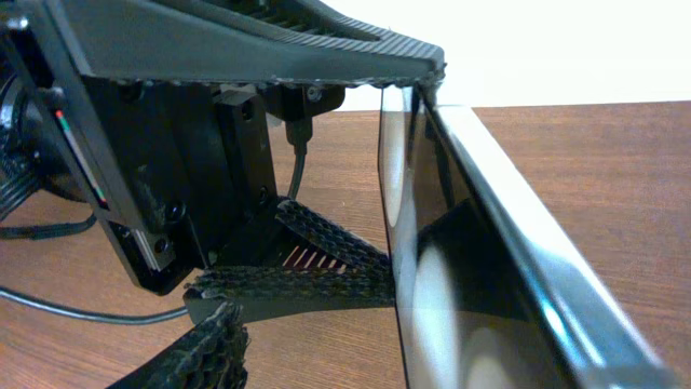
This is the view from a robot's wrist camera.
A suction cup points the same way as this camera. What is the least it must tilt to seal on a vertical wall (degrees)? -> Around 46 deg.
